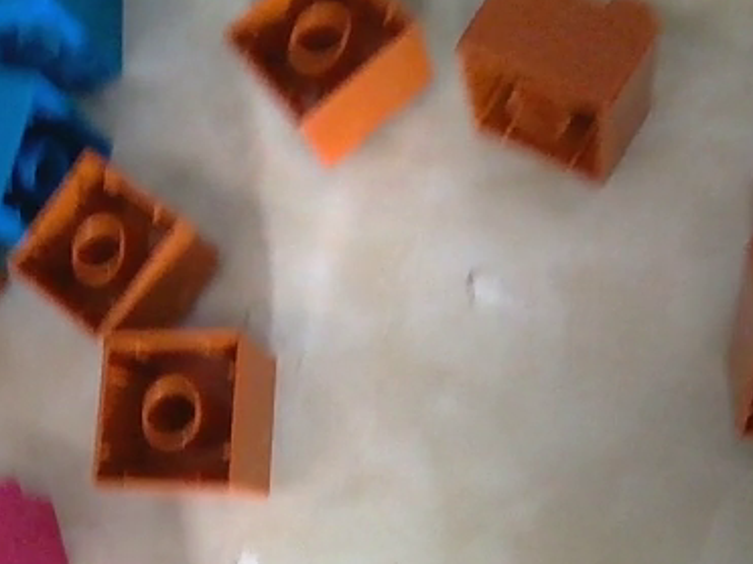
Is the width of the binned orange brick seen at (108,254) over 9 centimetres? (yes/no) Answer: No.
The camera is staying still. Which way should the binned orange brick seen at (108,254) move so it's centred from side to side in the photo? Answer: right
